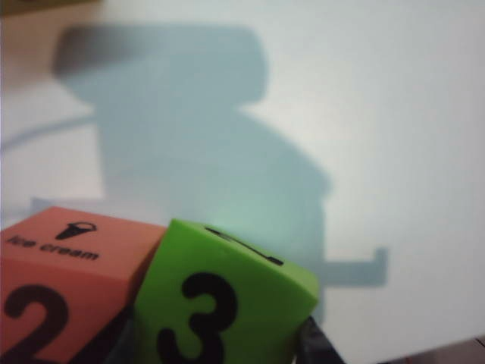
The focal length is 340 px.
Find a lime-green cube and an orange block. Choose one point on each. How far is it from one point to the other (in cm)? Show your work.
Lime-green cube: pixel (220, 301), depth ≈ 9.1 cm
Orange block: pixel (74, 265), depth ≈ 9.6 cm
Gap across the image ≈ 4.2 cm
Depth gap = 9.6 − 9.1 = 0.5 cm
Straight-line distance = √(gap across the image² + depth gap²) = √(4.2² + 0.5²) = 4.2 cm
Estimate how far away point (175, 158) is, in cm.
14.8
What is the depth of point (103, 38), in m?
0.137
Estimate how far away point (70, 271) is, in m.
0.094
